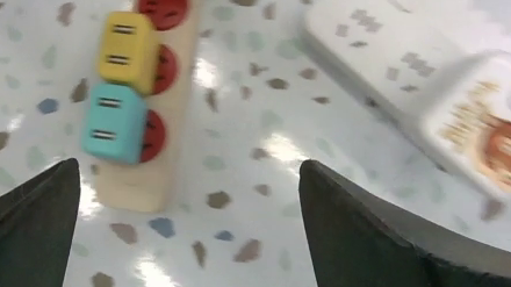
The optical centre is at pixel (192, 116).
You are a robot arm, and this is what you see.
Please determine the vector pointing from the gripper's fingertips to the free red socket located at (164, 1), with components in cm along the camera axes (x right, y down, z forward).
(-1.8, -9.5, 15.9)
